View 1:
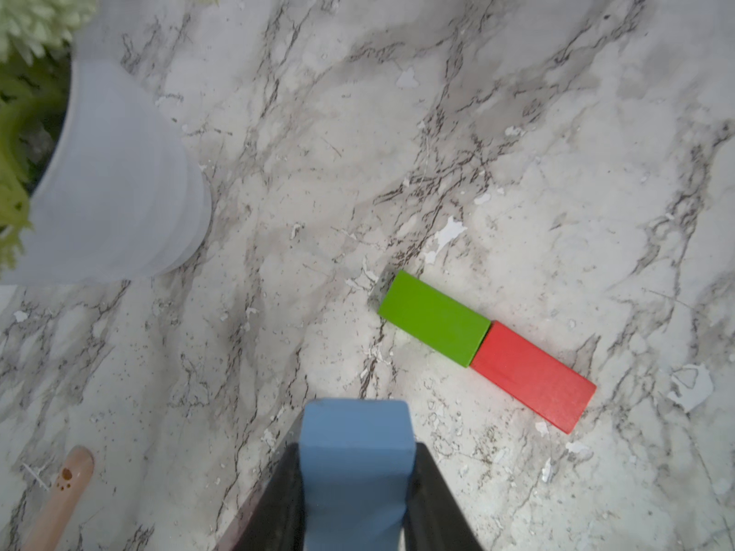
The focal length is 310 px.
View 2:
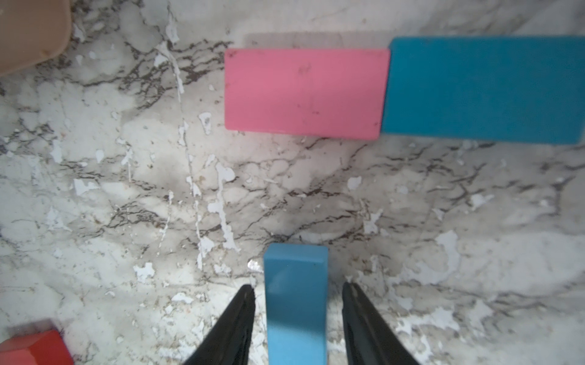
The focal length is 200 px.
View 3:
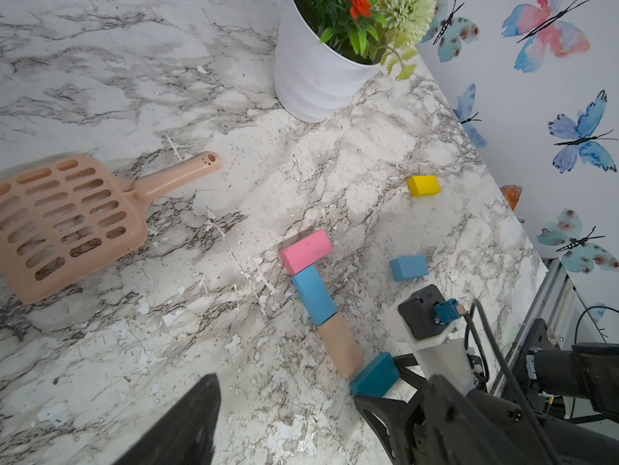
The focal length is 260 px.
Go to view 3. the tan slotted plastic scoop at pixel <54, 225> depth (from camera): 8 inches
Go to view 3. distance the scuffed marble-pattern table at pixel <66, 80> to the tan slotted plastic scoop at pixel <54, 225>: 6 inches
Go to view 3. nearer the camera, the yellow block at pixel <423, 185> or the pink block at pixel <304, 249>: The pink block
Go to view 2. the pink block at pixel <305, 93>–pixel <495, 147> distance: 3 inches
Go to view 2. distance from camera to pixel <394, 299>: 4 inches
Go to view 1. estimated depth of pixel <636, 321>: 8 inches
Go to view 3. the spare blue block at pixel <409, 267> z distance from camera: 14 inches
